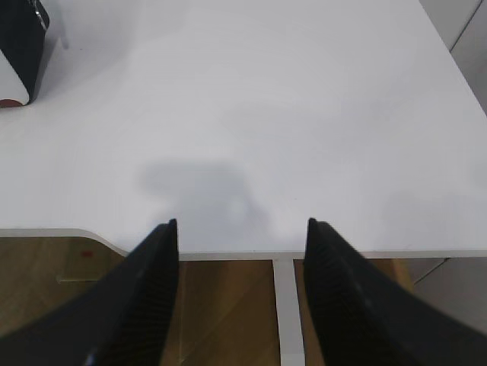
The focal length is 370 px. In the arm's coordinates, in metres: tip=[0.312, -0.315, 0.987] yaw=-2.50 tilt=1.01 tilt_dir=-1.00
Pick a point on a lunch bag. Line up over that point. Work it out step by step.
Lunch bag: pixel (19, 46)
Going straight down, the gripper lands at: (210, 342)
Gap right in the image ≈ -0.198 m
Gap up in the image ≈ 0.264 m
Image right, in the arm's axes = (cos(yaw), sin(yaw)) = (cos(-2.50), sin(-2.50)) = (-0.801, -0.598)
Image up, in the arm's axes = (-sin(yaw), cos(yaw)) = (0.598, -0.801)
Move = gap right * image right + gap up * image up = -0.198 * (-0.801, -0.598) + 0.264 * (0.598, -0.801) = (0.316, -0.093) m
New position = tip + move = (0.312, -0.315) + (0.316, -0.093) = (0.628, -0.408) m
Length of the move = sqrt(0.316^2 + (-0.093)^2) = 0.329 m
Lined up before moving (within 0.02 m)? 0.329 >= 0.02, so no
